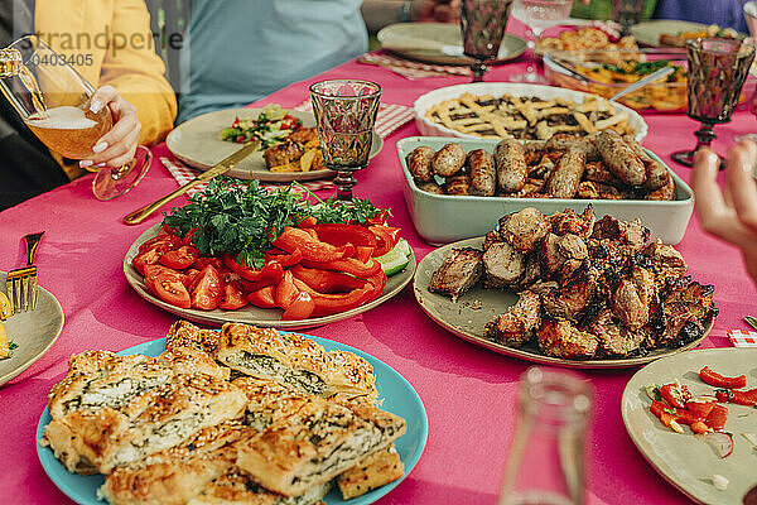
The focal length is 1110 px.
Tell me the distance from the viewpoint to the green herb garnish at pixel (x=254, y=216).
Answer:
approximately 103.2 cm
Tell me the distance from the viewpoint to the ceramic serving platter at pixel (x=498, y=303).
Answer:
approximately 103.8 cm
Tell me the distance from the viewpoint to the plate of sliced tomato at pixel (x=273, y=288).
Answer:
approximately 101.1 cm
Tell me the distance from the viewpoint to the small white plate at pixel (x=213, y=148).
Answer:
approximately 143.2 cm
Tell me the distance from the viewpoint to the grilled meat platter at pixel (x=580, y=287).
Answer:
approximately 95.9 cm
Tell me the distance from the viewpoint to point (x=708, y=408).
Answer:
approximately 88.3 cm
